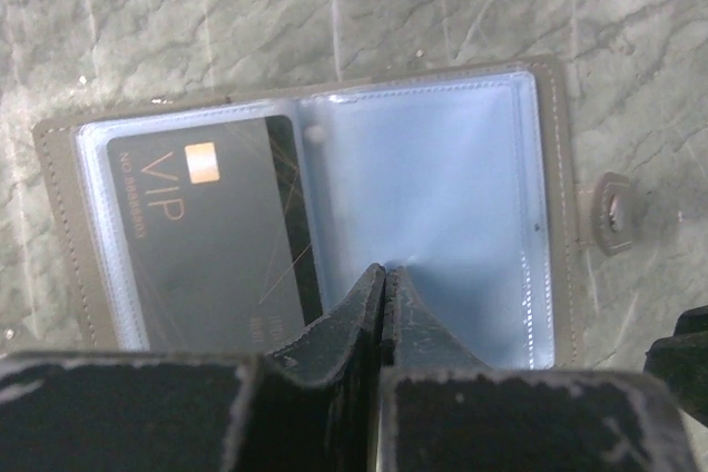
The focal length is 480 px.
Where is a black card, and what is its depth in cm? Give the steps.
Position in the image: (206, 179)
Edges: (130, 254), (307, 225)
Size in the image = sqrt((307 - 130)**2 + (254 - 225)**2) = 179 px
Real size ~ 5.5 cm
Distance = focal length * real size / size in the image = 480 * 5.5 / 179 = 14.7 cm
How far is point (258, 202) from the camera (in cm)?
14.0
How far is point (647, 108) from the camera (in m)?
0.156
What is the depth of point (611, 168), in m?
0.158
